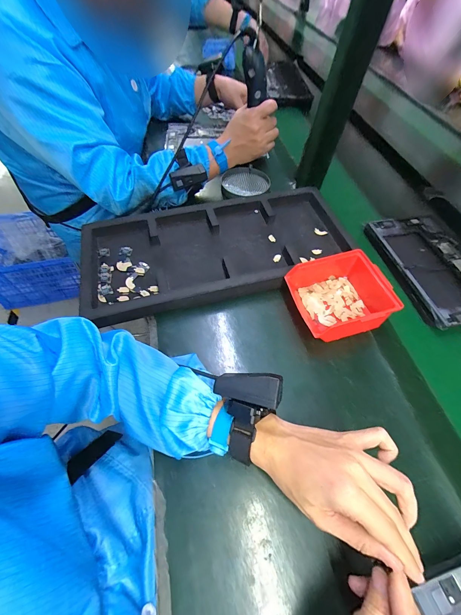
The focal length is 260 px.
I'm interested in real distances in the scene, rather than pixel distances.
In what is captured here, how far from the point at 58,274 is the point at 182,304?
987 mm

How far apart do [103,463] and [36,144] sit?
55.9cm

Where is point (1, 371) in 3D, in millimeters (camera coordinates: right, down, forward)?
(-191, 53, 219)

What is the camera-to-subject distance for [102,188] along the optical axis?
0.497 m

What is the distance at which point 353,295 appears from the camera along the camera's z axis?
0.454 m

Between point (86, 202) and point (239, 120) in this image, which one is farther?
point (86, 202)

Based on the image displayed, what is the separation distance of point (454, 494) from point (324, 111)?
0.591 m

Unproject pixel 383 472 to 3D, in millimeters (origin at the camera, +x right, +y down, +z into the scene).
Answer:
(138, 149, 239)

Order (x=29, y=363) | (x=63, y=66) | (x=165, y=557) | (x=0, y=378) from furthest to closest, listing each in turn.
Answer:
(x=63, y=66) > (x=165, y=557) > (x=29, y=363) > (x=0, y=378)

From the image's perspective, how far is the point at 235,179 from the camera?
2.084ft

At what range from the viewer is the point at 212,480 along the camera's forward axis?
0.305 m

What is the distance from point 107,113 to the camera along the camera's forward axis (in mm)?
504

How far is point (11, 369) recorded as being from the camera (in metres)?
0.226

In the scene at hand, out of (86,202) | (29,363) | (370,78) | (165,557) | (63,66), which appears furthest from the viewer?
(370,78)

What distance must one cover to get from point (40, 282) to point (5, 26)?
958 mm

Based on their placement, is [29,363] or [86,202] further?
[86,202]

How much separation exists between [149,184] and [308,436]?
51.8cm

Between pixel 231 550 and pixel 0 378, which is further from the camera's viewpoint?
pixel 231 550

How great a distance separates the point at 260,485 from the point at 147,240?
1.410 ft

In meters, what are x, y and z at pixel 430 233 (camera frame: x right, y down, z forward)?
(0.410, -0.152, 0.539)

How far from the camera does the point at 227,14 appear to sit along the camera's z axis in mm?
1007

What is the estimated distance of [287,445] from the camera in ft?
0.872

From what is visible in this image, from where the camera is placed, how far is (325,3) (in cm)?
161.2
